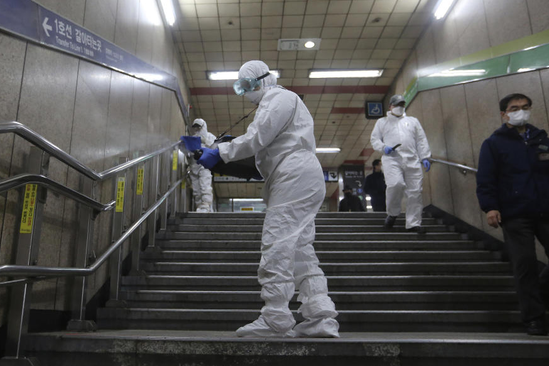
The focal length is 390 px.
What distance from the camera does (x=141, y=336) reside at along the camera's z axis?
75.6 inches

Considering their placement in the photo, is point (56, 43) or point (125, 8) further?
point (125, 8)

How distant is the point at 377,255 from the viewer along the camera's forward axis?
3.75 meters

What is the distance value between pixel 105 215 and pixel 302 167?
180 cm

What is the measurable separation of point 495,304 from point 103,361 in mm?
2650

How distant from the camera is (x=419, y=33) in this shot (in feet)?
23.9

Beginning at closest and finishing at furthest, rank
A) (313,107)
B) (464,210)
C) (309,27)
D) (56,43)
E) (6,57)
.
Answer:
(6,57)
(56,43)
(464,210)
(309,27)
(313,107)

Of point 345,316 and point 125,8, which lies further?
point 125,8

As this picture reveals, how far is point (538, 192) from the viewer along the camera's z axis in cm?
235

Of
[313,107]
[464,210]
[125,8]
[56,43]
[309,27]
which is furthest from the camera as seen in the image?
[313,107]

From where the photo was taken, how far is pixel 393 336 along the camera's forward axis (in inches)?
85.0

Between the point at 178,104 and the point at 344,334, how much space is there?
20.5 feet

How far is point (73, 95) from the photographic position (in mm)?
2732

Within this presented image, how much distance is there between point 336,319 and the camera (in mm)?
2665

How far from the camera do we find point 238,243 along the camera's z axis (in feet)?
13.0

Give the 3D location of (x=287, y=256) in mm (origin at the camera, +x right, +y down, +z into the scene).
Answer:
(67, 380, 2037)

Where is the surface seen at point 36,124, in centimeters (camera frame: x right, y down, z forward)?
(-135, -33, 226)

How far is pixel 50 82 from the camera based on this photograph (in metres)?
2.43

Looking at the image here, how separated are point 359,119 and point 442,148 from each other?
6271 millimetres

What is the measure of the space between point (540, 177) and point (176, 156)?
4.17m

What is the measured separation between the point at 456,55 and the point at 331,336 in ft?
16.4

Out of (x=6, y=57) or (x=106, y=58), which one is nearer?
(x=6, y=57)

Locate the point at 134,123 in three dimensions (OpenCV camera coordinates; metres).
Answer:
(-1.50, -0.64, 4.25)
